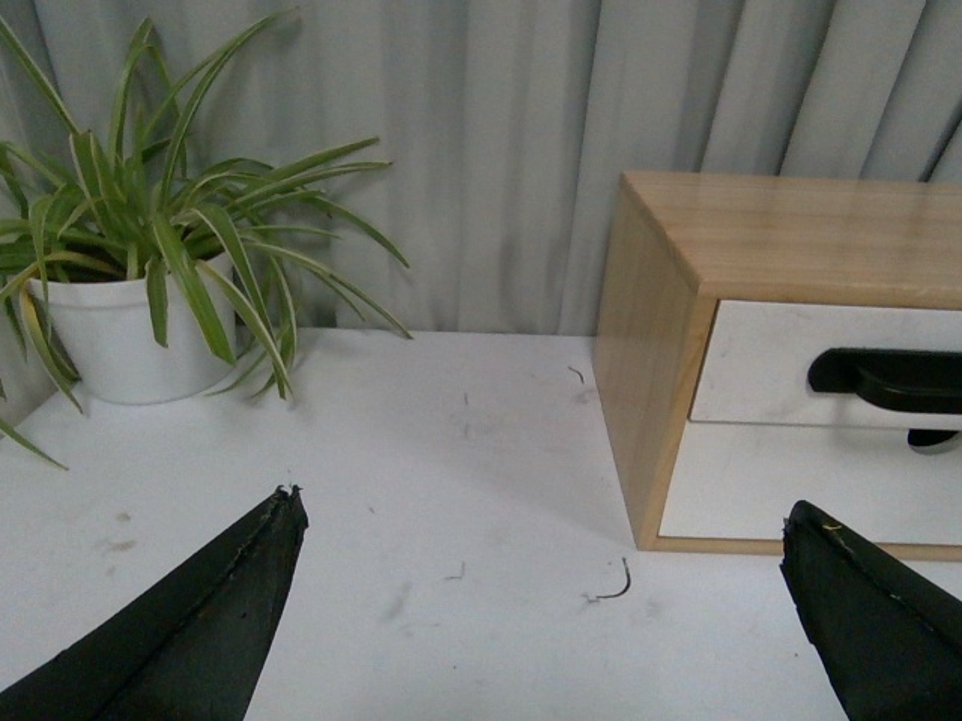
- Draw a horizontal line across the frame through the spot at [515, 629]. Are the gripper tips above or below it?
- The gripper tips appear above the spot at [515, 629] in the frame.
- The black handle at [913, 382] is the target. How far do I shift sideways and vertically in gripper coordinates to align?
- The sideways and vertical offset from the gripper's axis to the black handle at [913, 382] is 228 mm right and 99 mm down.
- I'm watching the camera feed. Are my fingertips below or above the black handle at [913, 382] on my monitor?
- The fingertips appear below the black handle at [913, 382] in the picture.
